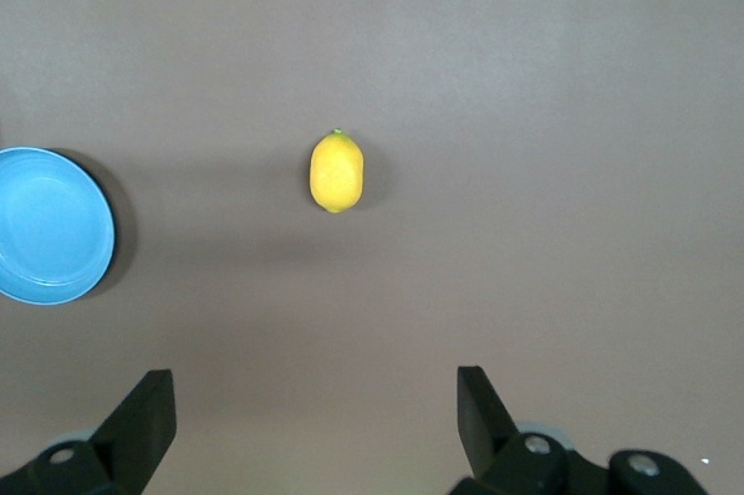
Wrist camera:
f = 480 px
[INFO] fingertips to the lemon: 36.2 cm
